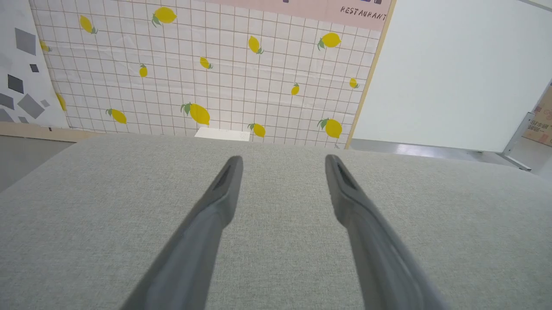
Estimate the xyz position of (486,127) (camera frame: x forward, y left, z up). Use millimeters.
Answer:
(1202, -1267, 117)

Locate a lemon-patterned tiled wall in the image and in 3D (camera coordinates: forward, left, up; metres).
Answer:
(224, 64), at (0.815, 0.193, 0.321)

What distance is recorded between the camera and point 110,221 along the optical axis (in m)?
0.228

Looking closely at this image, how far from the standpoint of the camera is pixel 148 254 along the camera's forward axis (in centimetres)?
20.0

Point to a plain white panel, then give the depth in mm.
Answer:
(453, 73), 1036 mm

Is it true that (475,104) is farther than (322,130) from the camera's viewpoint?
Yes

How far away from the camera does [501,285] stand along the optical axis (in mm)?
210

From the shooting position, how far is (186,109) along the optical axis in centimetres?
89.8

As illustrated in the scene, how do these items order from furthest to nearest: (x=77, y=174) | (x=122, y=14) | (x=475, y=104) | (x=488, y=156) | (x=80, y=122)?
(x=488, y=156) > (x=475, y=104) > (x=80, y=122) > (x=122, y=14) > (x=77, y=174)

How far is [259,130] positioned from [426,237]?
0.775m

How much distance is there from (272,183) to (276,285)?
5.68 inches

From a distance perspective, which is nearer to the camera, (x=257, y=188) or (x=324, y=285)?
(x=324, y=285)

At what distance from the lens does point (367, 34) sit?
0.784 metres

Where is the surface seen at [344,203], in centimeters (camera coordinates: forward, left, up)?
(9.0, -3.0, -2.4)

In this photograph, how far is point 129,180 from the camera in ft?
0.953

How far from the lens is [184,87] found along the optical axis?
0.852m

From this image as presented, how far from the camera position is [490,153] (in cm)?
129.7

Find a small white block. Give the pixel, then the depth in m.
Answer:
(222,133), 0.926 m

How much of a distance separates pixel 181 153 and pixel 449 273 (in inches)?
15.80

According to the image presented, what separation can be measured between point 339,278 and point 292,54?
2.548ft
